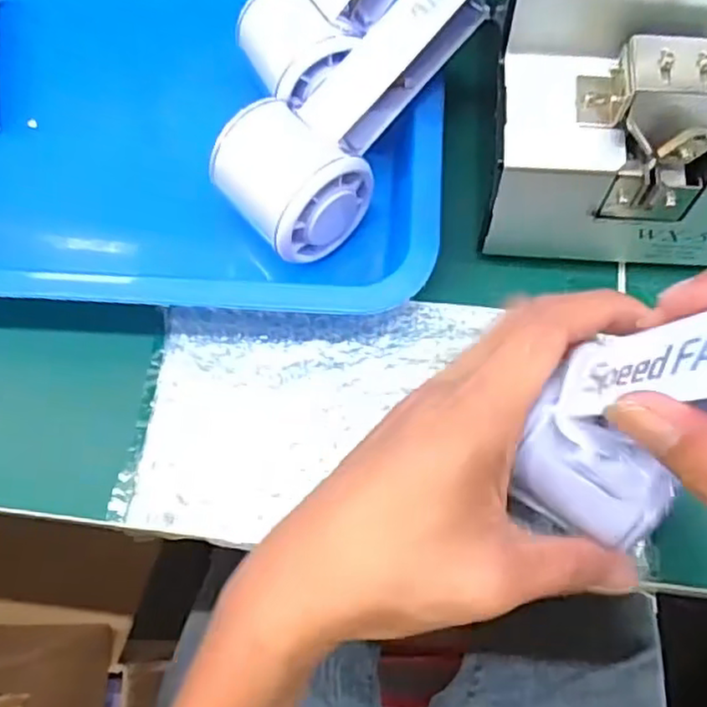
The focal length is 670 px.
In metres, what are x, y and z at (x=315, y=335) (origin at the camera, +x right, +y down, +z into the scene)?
(-0.018, -0.009, 0.324)

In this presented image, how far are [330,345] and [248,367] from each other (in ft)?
0.13

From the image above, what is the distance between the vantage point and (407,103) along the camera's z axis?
32.5 centimetres

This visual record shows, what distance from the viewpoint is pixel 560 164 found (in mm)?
265

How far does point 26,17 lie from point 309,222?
0.26 metres

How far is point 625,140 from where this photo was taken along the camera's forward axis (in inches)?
10.29

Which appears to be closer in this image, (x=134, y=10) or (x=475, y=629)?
(x=134, y=10)

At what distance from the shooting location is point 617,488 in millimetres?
237

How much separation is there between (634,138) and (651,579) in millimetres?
180

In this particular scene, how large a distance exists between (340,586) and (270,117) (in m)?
0.21

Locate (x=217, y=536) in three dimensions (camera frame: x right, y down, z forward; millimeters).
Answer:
(-58, 79, 292)

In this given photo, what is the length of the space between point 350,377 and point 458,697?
0.31 metres

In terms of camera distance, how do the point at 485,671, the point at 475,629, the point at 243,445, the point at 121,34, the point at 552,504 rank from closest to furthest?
the point at 552,504 < the point at 243,445 < the point at 121,34 < the point at 485,671 < the point at 475,629

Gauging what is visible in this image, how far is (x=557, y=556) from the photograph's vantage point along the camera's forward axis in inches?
9.41

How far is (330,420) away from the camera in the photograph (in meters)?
0.31

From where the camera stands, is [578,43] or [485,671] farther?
[485,671]

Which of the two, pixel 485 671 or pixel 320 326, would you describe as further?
pixel 485 671

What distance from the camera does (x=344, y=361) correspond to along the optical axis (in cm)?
31.8

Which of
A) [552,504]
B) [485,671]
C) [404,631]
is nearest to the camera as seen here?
[404,631]

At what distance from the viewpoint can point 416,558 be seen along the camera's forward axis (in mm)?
215

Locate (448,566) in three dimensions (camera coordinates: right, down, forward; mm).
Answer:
(30, 69, 216)

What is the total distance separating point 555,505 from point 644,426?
3.25 inches

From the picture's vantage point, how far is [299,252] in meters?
0.32
